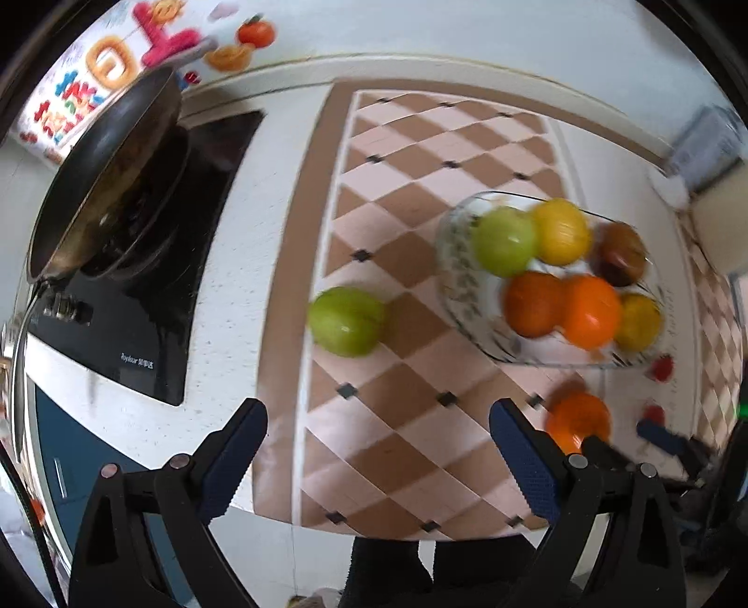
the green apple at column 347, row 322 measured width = 5.6 cm
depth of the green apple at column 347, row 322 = 19.5 cm
